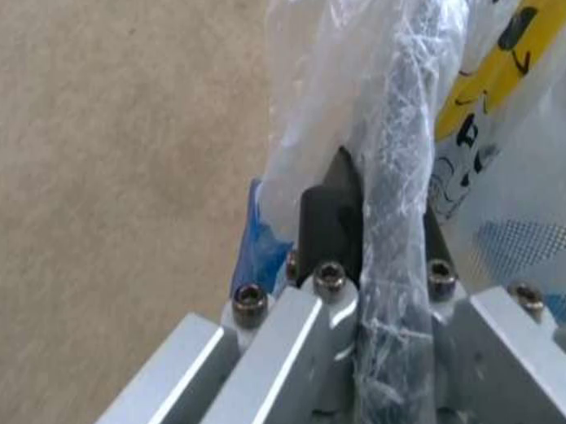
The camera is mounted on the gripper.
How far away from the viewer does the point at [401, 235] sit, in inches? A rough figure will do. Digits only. 4
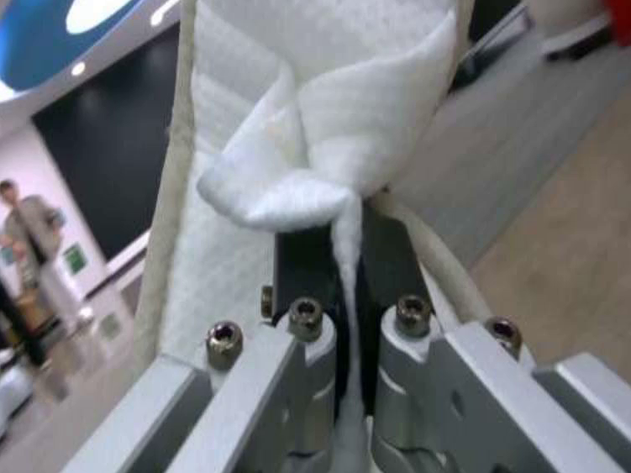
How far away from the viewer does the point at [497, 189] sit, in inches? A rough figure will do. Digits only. 47
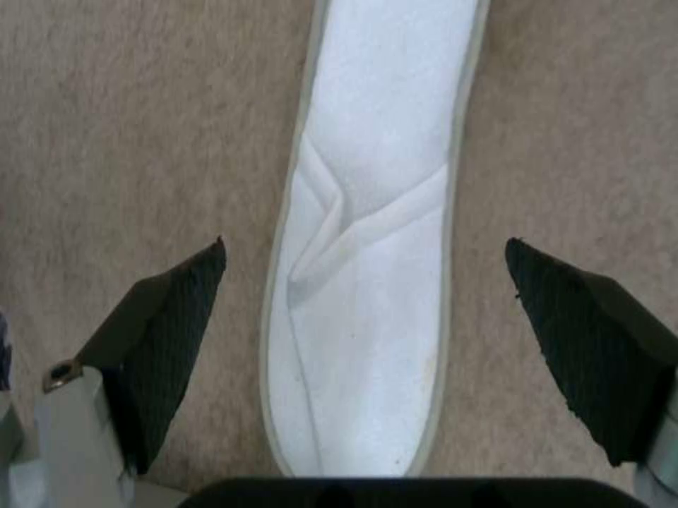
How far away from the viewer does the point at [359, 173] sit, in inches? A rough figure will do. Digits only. 7
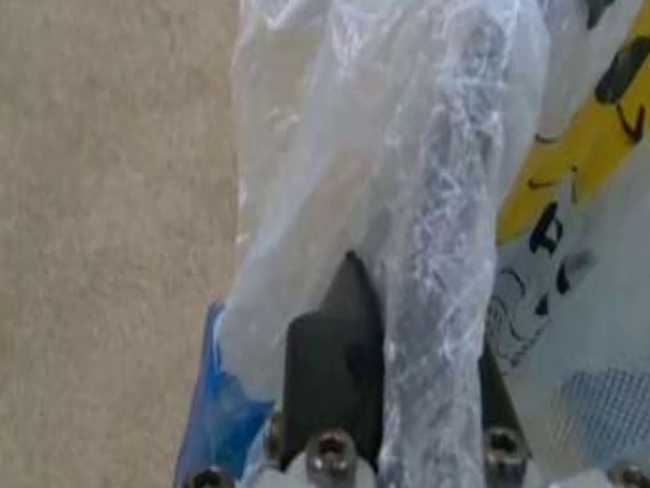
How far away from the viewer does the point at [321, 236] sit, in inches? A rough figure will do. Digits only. 5
